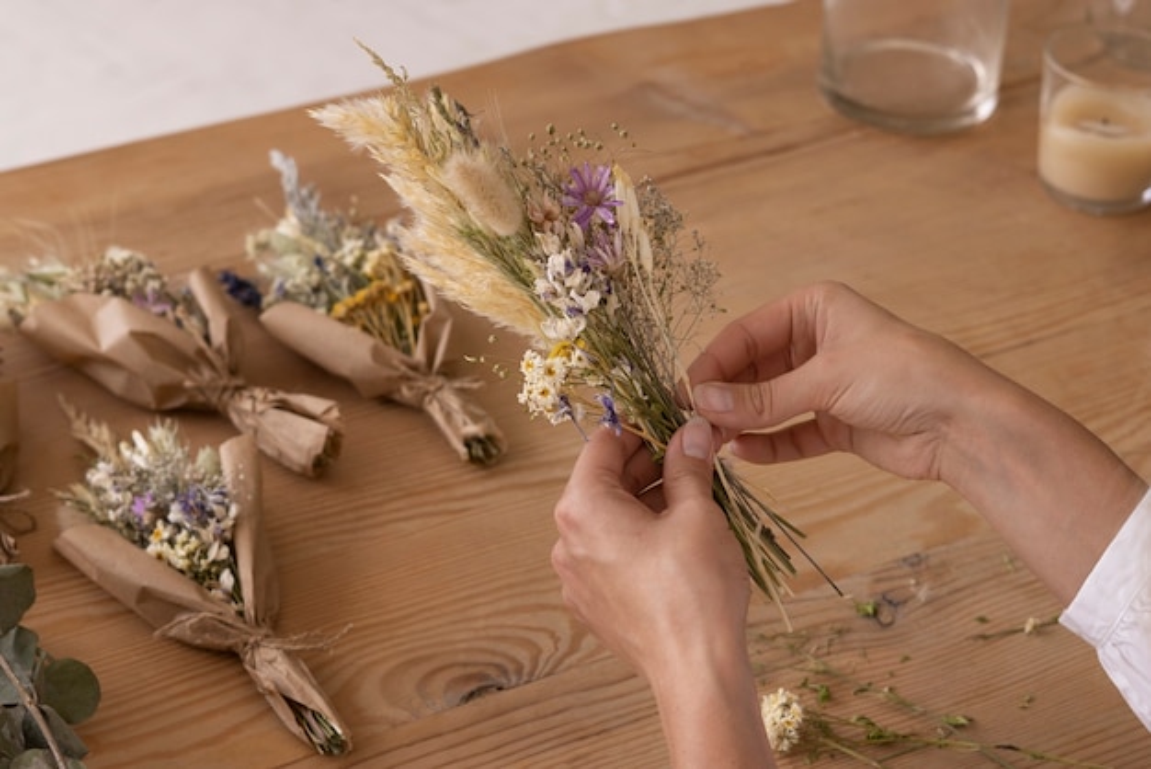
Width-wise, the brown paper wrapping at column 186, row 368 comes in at 2.8 inches.
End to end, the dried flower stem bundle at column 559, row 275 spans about 11.1 inches.
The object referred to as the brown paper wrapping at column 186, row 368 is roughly 7.1 inches long.
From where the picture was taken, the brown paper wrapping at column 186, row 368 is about 52.3 inches away.
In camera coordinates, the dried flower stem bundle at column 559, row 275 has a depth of 41.2 inches.
